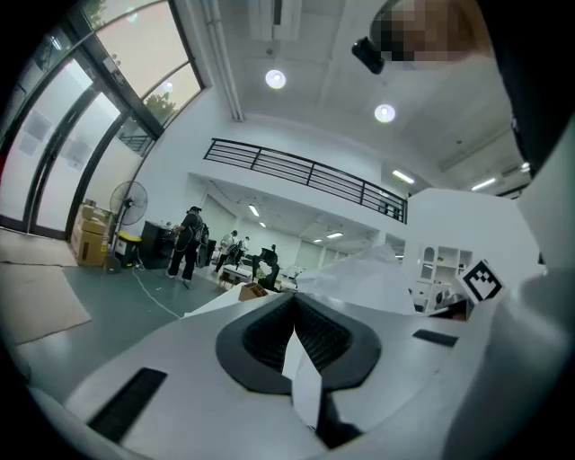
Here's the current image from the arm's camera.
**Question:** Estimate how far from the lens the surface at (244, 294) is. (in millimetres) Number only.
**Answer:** 878

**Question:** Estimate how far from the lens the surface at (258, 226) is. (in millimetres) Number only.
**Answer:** 6556

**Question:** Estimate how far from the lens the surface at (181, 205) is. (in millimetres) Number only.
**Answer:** 3140

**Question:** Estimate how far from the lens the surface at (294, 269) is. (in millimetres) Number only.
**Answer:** 6410

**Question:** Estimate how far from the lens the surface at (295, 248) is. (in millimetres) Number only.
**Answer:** 6577

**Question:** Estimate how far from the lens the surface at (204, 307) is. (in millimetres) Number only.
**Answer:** 608

